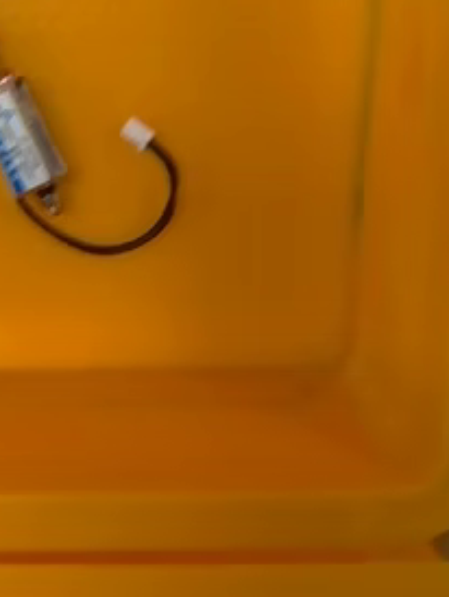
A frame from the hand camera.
When you look at this photo, can you tell me which of the two, point x=123, y=552 or point x=86, y=210, is positioned farther away from the camera that took it?
Answer:
When point x=123, y=552 and point x=86, y=210 are compared by camera distance, the farther is point x=86, y=210.
Which has the larger depth value, point x=288, y=290 or point x=7, y=452?
Answer:
Between point x=288, y=290 and point x=7, y=452, the more distant from the lens is point x=288, y=290.
need distance point x=123, y=552 to point x=428, y=428
Measure in m.
Answer:
The distance of point x=123, y=552 from point x=428, y=428 is about 0.079 m.
please estimate depth for point x=53, y=412
Measure in m.
Answer:
The photo places point x=53, y=412 at a depth of 0.234 m.
Depth to point x=332, y=524, please. Measure in m.
Answer:
The range from the camera to point x=332, y=524 is 0.209 m.
